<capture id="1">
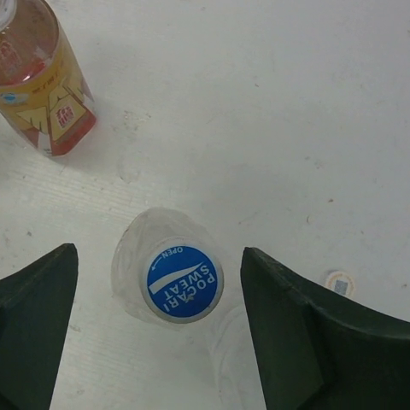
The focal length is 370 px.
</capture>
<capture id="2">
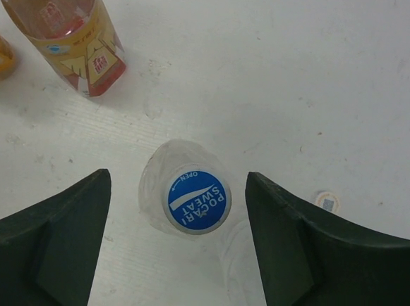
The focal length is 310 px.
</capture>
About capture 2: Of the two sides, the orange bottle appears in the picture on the left.
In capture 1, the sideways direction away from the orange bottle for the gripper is right.
